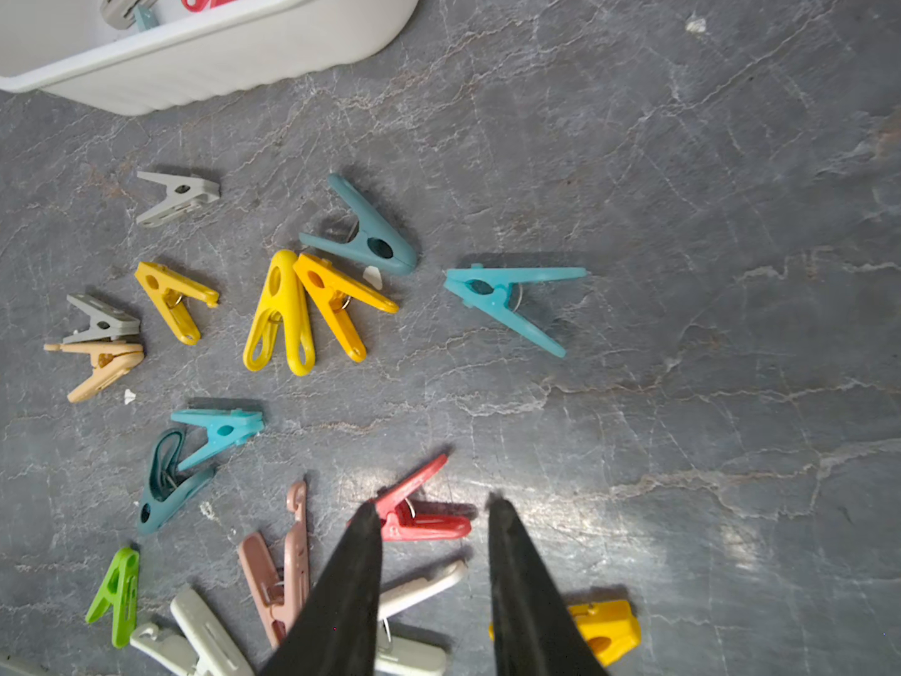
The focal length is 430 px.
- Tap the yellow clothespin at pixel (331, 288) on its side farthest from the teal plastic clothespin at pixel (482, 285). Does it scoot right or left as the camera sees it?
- Right.
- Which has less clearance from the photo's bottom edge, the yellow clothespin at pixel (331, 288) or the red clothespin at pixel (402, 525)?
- The red clothespin.
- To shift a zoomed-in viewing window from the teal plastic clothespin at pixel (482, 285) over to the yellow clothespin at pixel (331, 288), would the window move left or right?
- Left.
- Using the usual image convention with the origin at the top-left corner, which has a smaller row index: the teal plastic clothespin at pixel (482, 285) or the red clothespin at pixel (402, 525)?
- The teal plastic clothespin.
